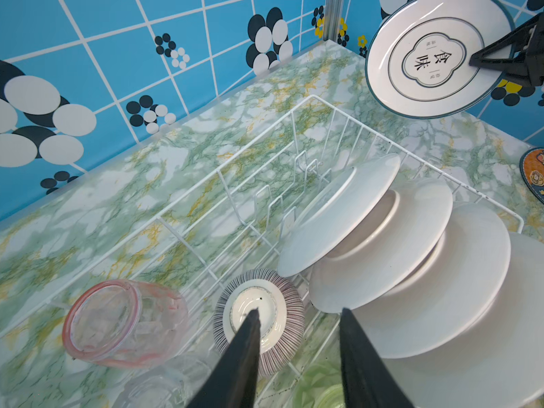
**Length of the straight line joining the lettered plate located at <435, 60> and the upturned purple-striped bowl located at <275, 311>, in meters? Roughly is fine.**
0.41 meters.

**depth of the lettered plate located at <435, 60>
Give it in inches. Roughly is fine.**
13 inches.

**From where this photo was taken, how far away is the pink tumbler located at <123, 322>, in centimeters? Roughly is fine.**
23 centimeters.

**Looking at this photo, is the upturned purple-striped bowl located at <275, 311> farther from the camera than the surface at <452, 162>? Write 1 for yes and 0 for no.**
0

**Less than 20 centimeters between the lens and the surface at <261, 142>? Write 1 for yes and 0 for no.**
0

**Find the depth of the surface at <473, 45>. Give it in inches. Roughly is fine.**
12 inches.

